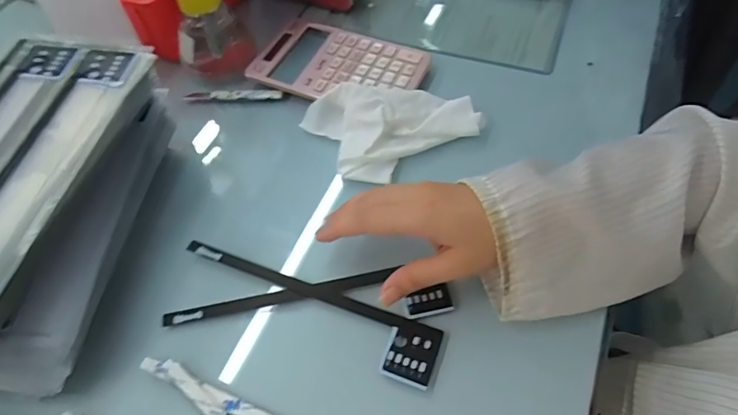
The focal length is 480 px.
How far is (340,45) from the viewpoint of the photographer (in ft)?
1.714

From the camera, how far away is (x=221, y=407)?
1.102 ft

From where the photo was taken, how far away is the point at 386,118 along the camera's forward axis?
1.470ft

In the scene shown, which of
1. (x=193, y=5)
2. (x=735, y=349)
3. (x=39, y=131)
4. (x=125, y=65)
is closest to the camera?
(x=735, y=349)

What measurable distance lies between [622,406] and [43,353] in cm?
41.9

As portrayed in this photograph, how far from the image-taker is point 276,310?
1.227 ft

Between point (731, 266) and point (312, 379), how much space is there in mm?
315

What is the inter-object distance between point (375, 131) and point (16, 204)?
279mm

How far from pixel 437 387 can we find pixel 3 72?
1.365ft

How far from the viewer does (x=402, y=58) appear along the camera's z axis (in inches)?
20.02

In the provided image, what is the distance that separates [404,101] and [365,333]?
0.223 meters

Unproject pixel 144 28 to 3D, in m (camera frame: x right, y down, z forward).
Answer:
(-0.237, -0.190, 0.510)

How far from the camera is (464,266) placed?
1.055ft

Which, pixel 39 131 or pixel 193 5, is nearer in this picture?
pixel 39 131

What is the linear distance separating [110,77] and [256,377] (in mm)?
256

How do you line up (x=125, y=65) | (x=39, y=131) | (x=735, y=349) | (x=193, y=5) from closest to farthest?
(x=735, y=349)
(x=39, y=131)
(x=125, y=65)
(x=193, y=5)

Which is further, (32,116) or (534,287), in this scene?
(32,116)

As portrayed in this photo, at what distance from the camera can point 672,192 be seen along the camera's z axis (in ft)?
1.069

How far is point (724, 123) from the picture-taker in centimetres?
35.7

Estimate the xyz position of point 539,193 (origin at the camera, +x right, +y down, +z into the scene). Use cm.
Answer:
(11.0, -0.9, 31.1)

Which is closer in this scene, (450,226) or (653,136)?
(450,226)

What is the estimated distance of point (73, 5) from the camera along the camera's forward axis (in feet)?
1.486

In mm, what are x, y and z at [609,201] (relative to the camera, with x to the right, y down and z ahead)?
(160, -4, 319)
